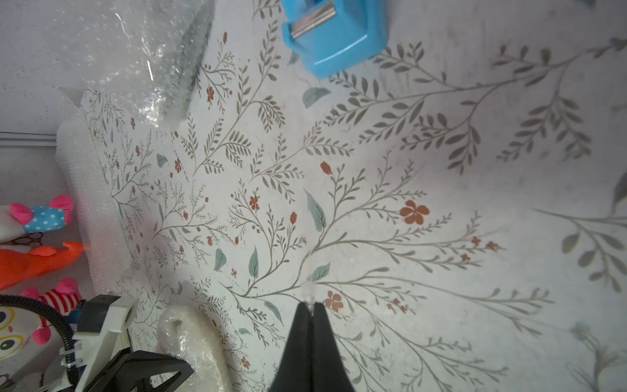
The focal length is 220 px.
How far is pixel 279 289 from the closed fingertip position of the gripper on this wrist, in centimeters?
11.9

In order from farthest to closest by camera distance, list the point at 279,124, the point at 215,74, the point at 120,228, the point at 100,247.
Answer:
the point at 100,247 → the point at 120,228 → the point at 215,74 → the point at 279,124

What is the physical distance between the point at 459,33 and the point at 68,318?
450mm

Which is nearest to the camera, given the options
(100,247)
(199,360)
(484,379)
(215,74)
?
(484,379)

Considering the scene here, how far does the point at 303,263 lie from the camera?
7.28 inches

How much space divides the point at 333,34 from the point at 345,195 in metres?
0.089

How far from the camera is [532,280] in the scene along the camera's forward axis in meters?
0.105

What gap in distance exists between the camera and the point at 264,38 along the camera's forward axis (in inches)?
6.88

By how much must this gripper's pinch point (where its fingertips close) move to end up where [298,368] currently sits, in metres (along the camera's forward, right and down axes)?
(-0.033, -0.004, -0.004)

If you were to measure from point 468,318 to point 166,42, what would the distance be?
28.5cm

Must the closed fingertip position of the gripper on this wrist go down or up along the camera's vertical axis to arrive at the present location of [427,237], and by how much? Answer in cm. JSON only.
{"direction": "up", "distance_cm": 2.6}

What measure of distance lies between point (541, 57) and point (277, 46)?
15.4cm

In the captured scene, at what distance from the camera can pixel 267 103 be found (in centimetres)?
18.2

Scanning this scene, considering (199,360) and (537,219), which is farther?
(199,360)

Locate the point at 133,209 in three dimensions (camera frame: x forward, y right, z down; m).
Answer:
(0.396, -0.321, 0.030)

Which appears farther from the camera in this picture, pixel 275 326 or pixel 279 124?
pixel 275 326

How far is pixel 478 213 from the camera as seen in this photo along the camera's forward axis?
11.2 cm

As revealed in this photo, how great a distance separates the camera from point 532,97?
96mm

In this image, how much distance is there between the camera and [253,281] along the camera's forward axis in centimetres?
22.6

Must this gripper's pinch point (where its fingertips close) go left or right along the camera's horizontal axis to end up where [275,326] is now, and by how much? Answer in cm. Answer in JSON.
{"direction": "left", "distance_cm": 3.6}

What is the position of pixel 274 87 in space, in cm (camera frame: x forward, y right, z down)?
(17.5, -2.9, -7.8)

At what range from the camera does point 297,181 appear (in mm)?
175

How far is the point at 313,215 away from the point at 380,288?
0.067 metres

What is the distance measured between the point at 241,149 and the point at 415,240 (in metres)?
0.164

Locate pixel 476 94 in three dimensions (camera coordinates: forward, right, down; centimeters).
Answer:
(10.6, 8.1, -4.4)

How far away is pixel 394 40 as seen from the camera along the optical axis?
0.123m

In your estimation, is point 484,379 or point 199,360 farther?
point 199,360
